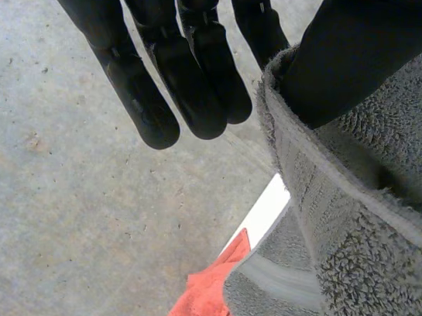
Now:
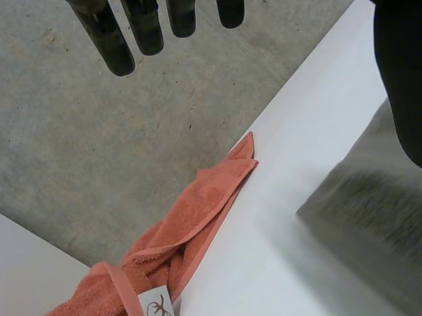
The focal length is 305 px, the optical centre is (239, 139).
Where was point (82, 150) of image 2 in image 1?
[57, 261]
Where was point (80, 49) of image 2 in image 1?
[64, 152]
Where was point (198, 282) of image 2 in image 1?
out of view
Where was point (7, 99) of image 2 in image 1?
out of view
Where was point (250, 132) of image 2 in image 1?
[244, 229]
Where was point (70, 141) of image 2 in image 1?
[45, 251]
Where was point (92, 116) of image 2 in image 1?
[72, 221]
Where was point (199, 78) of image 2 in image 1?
[187, 174]
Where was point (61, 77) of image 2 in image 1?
[41, 181]
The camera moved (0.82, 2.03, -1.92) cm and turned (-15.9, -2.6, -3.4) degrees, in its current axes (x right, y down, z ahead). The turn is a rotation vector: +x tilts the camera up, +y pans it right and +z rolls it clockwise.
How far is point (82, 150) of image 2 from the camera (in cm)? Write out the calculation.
Same point in image 1: (57, 261)
Lens distortion: small
With the camera's turn undone = (57, 261) rotated by (15.9, 2.6, 3.4) degrees = (82, 159)
Shift in y = 159 - 150 = 9 px, too small to triangulate
Depth by eye ≈ 60.7 cm
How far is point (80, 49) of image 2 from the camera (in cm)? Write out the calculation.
Same point in image 1: (64, 152)
Lens distortion: small
With the camera's turn undone = (64, 152) rotated by (15.9, 2.6, 3.4) degrees = (79, 57)
Shift in y = 57 - 49 = 8 px, too small to triangulate
Depth by eye ≈ 58.3 cm
